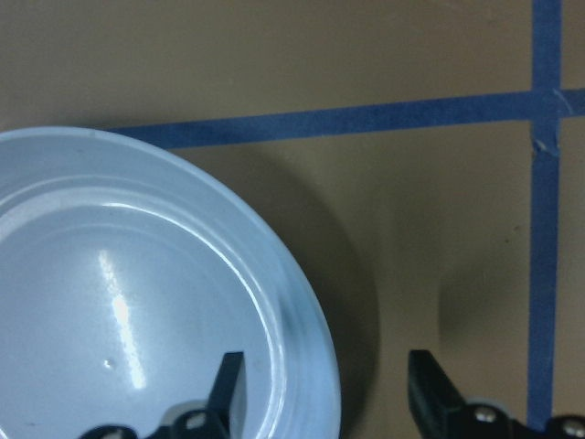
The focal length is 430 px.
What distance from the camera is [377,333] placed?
17.1cm

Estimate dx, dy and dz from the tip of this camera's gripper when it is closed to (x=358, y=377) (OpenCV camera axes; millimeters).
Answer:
(15, 7, 15)

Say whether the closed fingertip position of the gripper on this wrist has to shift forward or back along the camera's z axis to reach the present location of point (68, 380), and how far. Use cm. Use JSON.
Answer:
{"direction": "forward", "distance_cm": 2.6}

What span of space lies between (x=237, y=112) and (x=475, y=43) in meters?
0.089

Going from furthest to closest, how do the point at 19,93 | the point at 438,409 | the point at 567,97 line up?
the point at 19,93 → the point at 567,97 → the point at 438,409

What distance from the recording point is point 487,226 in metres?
0.160

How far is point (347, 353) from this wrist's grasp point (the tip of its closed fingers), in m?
0.018

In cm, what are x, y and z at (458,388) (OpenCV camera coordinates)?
(6.6, 6.8, 17.2)

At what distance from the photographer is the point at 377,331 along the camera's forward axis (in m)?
0.171

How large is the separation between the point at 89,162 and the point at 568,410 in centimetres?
21.0

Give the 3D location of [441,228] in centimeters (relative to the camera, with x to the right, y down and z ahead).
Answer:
(5.6, 0.3, 16.2)

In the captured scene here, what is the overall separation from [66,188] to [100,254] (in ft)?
0.096

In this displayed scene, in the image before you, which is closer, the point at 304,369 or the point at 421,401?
the point at 421,401

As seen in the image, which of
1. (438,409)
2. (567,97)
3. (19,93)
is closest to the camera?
(438,409)

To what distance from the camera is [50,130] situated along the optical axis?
5.85 inches

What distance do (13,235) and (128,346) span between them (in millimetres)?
65

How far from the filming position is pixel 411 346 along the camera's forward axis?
0.171 metres

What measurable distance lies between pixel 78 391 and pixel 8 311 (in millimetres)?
46

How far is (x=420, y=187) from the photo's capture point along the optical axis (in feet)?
0.526

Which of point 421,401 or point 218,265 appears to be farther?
point 218,265

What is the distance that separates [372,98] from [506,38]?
1.97 inches

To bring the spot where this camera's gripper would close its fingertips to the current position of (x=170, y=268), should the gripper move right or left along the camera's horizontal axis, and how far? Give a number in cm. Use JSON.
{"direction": "left", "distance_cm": 6.2}

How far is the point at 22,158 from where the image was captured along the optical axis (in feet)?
0.508

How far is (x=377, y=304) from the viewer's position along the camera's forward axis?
169 millimetres

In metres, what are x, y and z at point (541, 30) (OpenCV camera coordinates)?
(0.086, -0.066, 0.147)

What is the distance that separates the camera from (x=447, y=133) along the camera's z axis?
0.512ft
